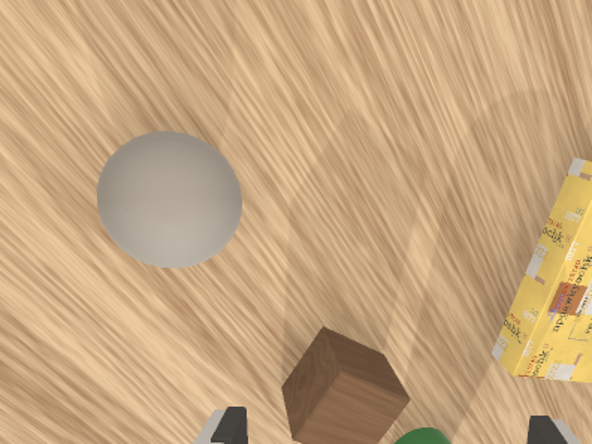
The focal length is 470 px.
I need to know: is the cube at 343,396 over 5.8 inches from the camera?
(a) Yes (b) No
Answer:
(a)
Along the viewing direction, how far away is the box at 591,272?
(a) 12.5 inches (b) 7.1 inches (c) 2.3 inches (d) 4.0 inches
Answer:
(a)
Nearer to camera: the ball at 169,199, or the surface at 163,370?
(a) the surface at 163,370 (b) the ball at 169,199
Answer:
(b)
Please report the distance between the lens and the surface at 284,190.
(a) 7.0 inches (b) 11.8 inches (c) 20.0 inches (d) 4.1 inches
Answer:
(b)
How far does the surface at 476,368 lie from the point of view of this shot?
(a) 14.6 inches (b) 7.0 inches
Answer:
(a)
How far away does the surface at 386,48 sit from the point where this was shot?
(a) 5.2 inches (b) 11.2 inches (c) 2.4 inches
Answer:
(b)
